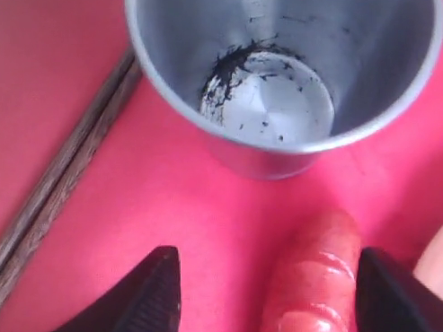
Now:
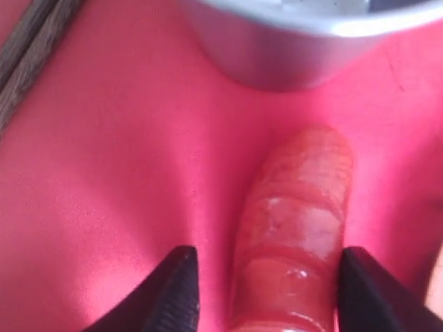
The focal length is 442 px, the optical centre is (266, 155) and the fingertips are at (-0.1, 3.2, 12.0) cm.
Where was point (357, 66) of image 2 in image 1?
[328, 158]
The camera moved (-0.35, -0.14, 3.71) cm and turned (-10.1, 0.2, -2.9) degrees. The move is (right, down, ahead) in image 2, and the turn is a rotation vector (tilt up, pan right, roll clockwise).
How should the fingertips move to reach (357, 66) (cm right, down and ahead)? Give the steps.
Same point in image 1: (328, 158)
Lens distortion: small
With the camera's turn undone = (328, 158) rotated by (10.1, -0.2, 2.9) degrees = (329, 83)
Disparity in x = 329 - 357 = -28 px
Pixels from centre = 329 - 266 = 63 px
Depth = (focal length · move right - pixels from centre · move ahead) / disparity = (442 · (-0.35) - 63 · 3.71) / (-28) = (-154.7 - 233.73) / (-28) = -388.43 / (-28) = 13.9 cm
Right of the camera = (x - centre x) · depth / focal length = (357 - 266) · 13.9 / 442 = 2.9 cm
Down from the camera = (y - centre y) · depth / focal length = (66 - 155) · 13.9 / 442 = -2.8 cm
From the fingertips = (right, down, depth) - fingertips = (2.9, -2.8, 13.9) - (-0.1, 3.2, 12.0) = (3.0, -6.0, 1.9) cm
Would the fingertips close on that exact spot? no
